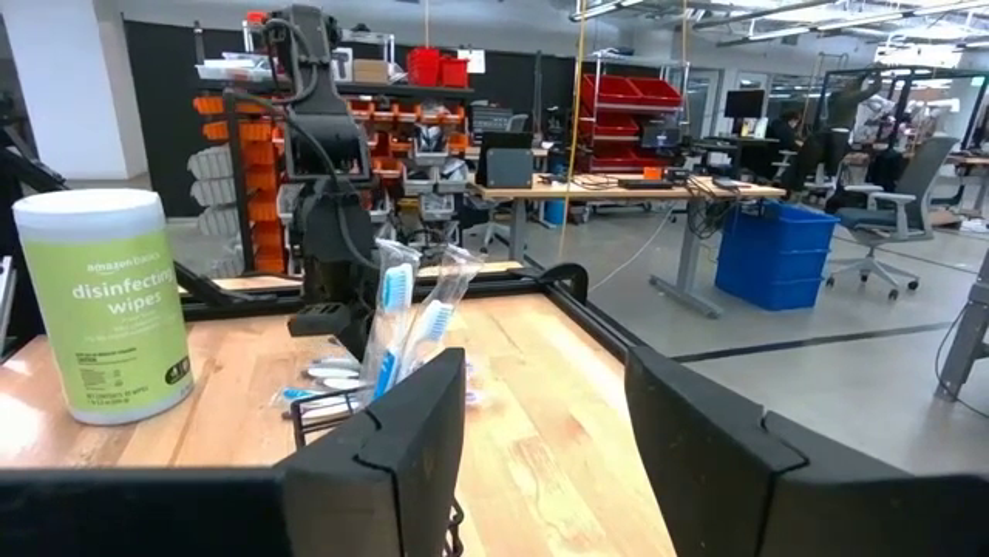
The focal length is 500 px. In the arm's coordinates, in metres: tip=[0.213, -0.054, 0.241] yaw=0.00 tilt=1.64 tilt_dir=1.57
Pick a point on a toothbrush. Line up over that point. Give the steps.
Toothbrush: pixel (435, 322)
Going straight down, the gripper lands: below the image
Error right in the image ≈ -0.050 m
Error up in the image ≈ 0.206 m
Image right, in the arm's axes = (cos(yaw), sin(yaw)) = (cos(0.00), sin(0.00)) = (1.000, 0.000)
Image up, in the arm's axes = (-sin(yaw), cos(yaw)) = (0.000, 1.000)
Move = error right × image right + error up × image up = -0.050 × (1.000, 0.000) + 0.206 × (0.000, 1.000) = (-0.050, 0.206) m
New position = tip + move = (0.213, -0.054) + (-0.050, 0.206) = (0.163, 0.152) m
Length of the move = √((-0.050)² + 0.206²) = 0.212 m
Lined up already (within 0.02 m)? 0.212 ≥ 0.02, so no
